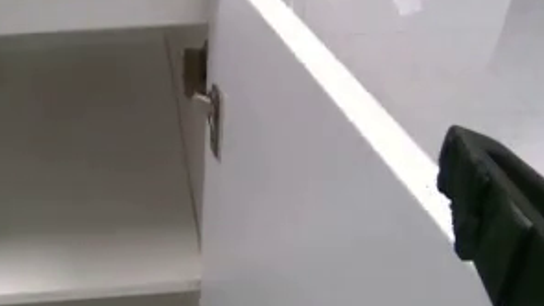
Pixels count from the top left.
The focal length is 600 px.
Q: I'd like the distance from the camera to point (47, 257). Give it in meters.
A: The camera is 0.593 meters from point (47, 257).
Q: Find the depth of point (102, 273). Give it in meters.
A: The camera is 0.587 meters from point (102, 273).
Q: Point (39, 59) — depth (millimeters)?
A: Roughly 825 millimeters from the viewpoint.
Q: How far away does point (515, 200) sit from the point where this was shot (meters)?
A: It's about 0.104 meters away.
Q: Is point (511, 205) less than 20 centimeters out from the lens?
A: yes
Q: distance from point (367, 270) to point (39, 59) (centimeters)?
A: approx 70.0 centimeters
